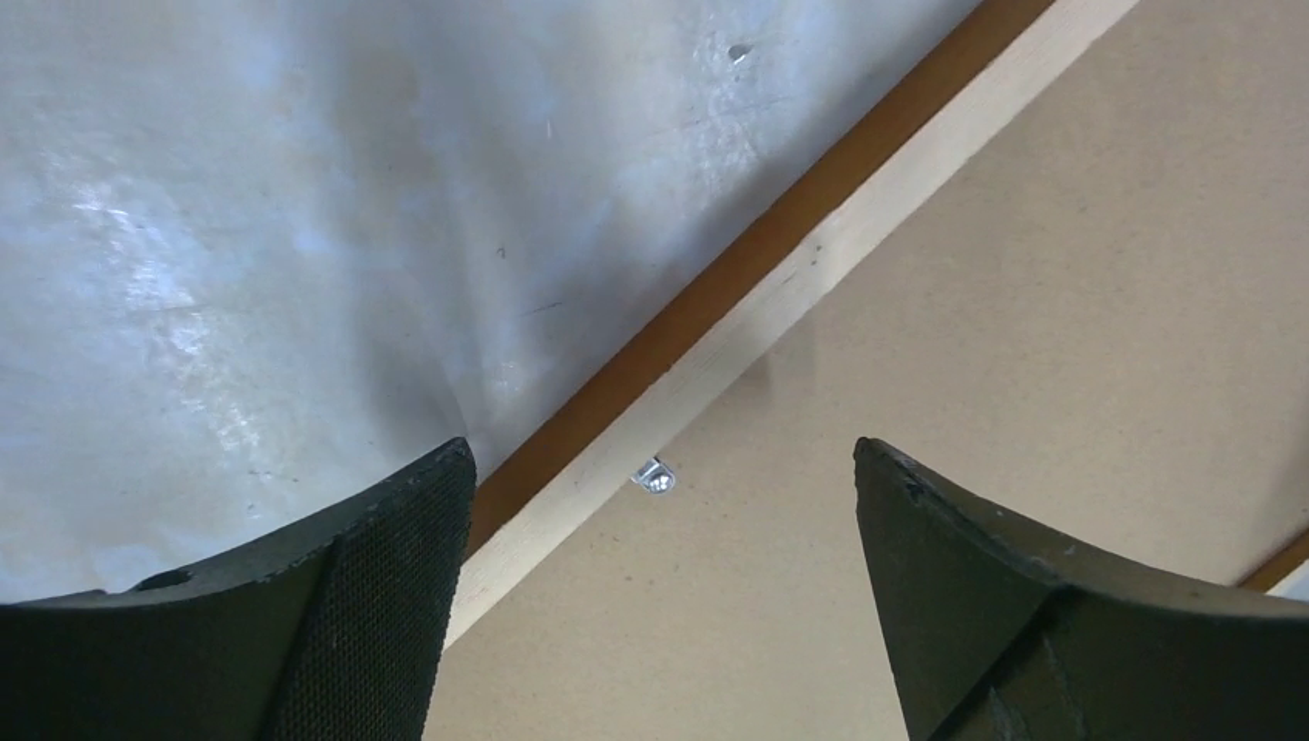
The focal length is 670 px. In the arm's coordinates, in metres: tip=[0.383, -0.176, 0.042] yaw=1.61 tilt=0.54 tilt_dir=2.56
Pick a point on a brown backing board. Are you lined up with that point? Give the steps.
Brown backing board: pixel (656, 348)
Going straight down, the gripper lands at: (651, 435)
Error right in the image ≈ 0.003 m
Error up in the image ≈ 0.021 m
Image right, in the arm's axes = (cos(yaw), sin(yaw)) = (cos(1.61), sin(1.61)) = (-0.039, 0.999)
Image up, in the arm's axes = (-sin(yaw), cos(yaw)) = (-0.999, -0.039)
Move = error right × image right + error up × image up = 0.003 × (-0.039, 0.999) + 0.021 × (-0.999, -0.039) = (-0.021, 0.002) m
Target = tip + move = (0.383, -0.176) + (-0.021, 0.002) = (0.362, -0.174) m
Length of the move = √((-0.021)² + 0.002²) = 0.021 m
Lined up (within 0.02 m)? 0.021 ≥ 0.02, so no
